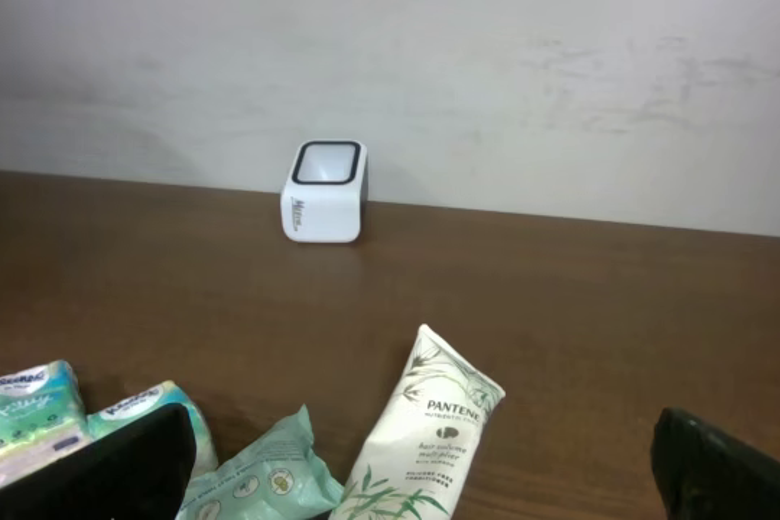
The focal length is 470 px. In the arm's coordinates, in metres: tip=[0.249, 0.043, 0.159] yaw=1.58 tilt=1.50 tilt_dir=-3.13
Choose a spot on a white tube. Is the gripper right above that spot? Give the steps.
White tube: pixel (416, 434)
Going straight down, the gripper lands: below the image
Error right in the image ≈ -0.004 m
Error up in the image ≈ 0.119 m
Image right, in the arm's axes = (cos(yaw), sin(yaw)) = (cos(1.58), sin(1.58)) = (-0.009, 1.000)
Image up, in the arm's axes = (-sin(yaw), cos(yaw)) = (-1.000, -0.009)
Move = error right × image right + error up × image up = -0.004 × (-0.009, 1.000) + 0.119 × (-1.000, -0.009) = (-0.119, -0.005) m
Target = tip + move = (0.249, 0.043) + (-0.119, -0.005) = (0.130, 0.038) m
Distance to move = √((-0.119)² + (-0.005)²) = 0.119 m
Lined up (within 0.02 m)? 0.119 ≥ 0.02, so no
